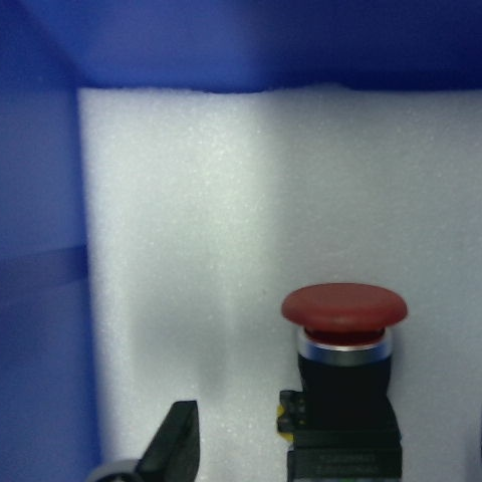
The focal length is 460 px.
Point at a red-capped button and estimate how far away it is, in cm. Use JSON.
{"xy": [331, 308], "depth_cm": 14.8}
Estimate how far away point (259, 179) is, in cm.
17.9
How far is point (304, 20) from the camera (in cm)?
14.3
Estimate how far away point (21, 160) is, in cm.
14.8
